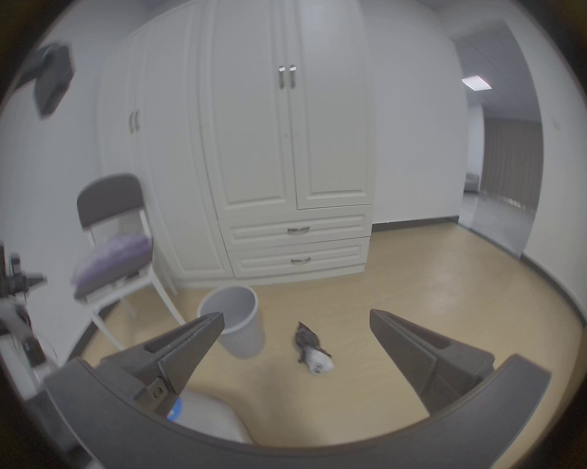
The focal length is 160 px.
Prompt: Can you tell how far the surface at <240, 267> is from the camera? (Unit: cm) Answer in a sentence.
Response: The surface at <240, 267> is at a depth of 87.1 cm.

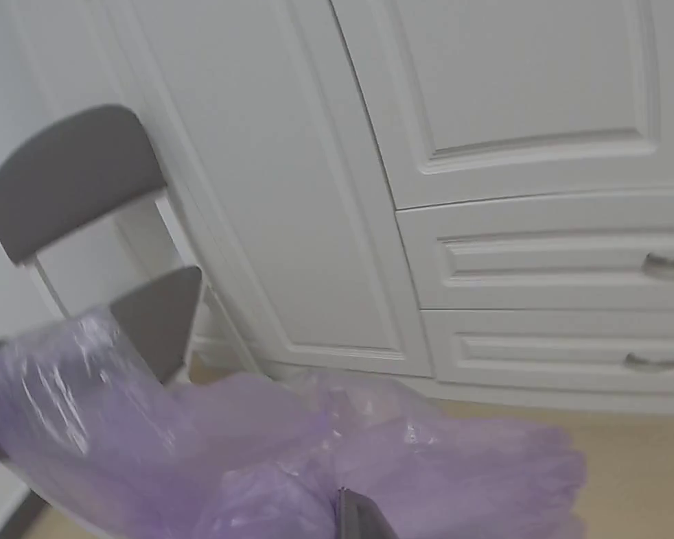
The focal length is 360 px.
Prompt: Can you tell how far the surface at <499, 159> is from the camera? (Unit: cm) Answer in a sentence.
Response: The surface at <499, 159> is at a depth of 42.4 cm.

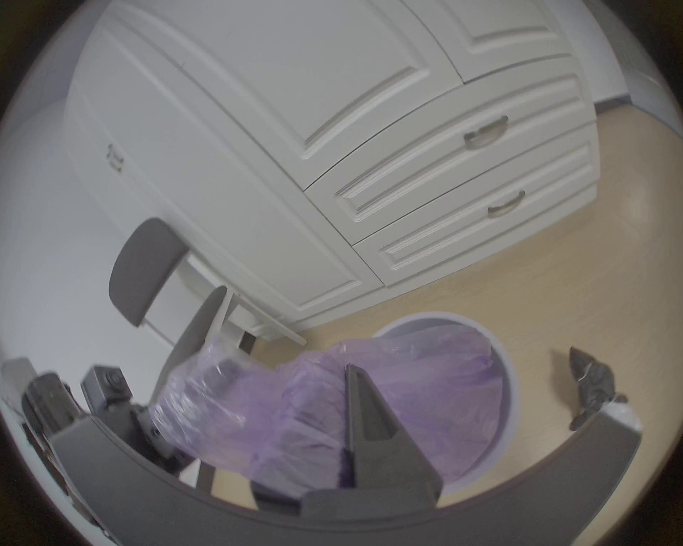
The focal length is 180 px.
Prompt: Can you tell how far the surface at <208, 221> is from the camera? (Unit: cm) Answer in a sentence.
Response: The surface at <208, 221> is at a depth of 46.4 cm.

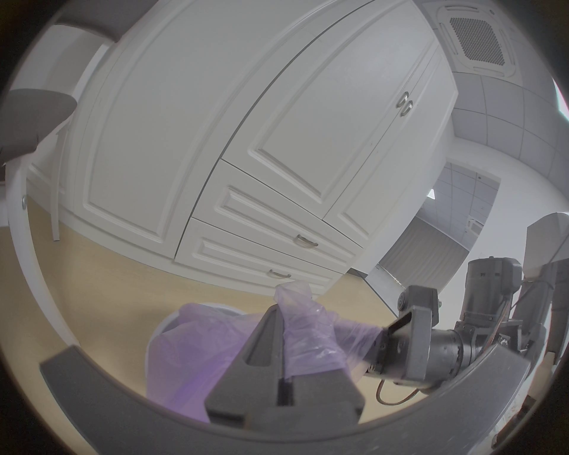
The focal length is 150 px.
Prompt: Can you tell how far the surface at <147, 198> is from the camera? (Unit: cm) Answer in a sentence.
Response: The surface at <147, 198> is at a depth of 32.5 cm.

